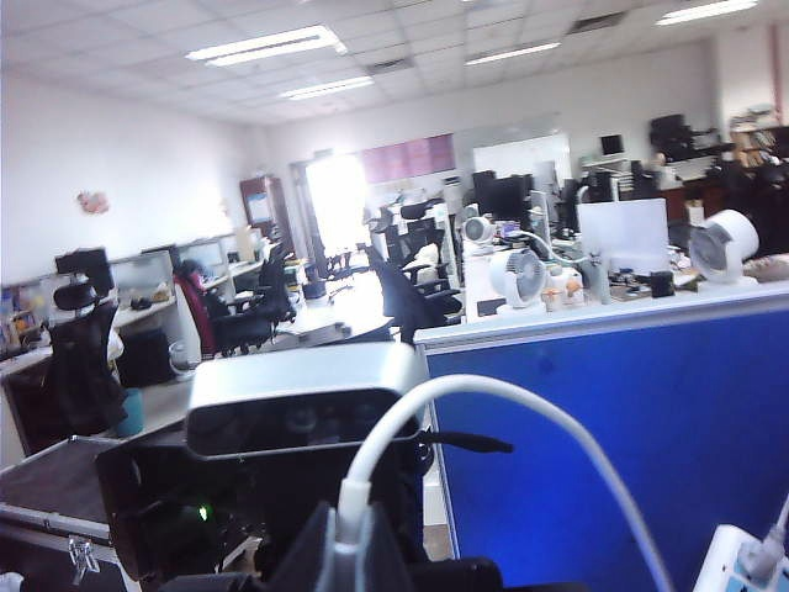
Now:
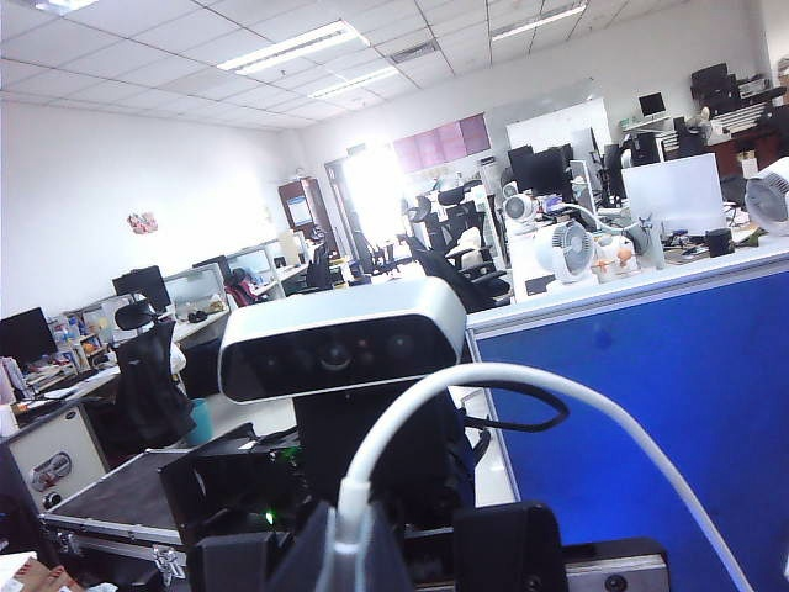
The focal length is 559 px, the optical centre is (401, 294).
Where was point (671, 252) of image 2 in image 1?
[616, 288]
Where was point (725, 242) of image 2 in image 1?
[667, 284]
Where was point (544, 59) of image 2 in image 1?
[514, 89]
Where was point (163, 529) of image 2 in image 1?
[82, 520]
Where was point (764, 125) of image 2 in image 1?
[713, 177]
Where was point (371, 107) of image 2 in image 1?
[342, 114]
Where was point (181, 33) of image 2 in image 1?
[156, 15]
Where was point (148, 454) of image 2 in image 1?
[74, 441]
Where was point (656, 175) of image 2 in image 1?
[609, 214]
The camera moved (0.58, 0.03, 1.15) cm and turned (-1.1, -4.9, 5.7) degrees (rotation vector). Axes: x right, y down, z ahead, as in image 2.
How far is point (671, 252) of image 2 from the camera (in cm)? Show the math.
In image 1: (616, 288)
Lens distortion: small
Corrected for the turn = (616, 288) rotated by (1.1, 4.9, -5.7) degrees = (671, 252)
Shift in x = 671 − 671 = 0 px, too small to triangulate
Depth by eye ≈ 237.4 cm
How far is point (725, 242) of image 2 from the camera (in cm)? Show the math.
In image 1: (667, 284)
Lens distortion: small
Corrected for the turn = (667, 284) rotated by (1.1, 4.9, -5.7) degrees = (725, 242)
Shift in x = 725 − 725 = 0 px, too small to triangulate
Depth by eye ≈ 210.0 cm
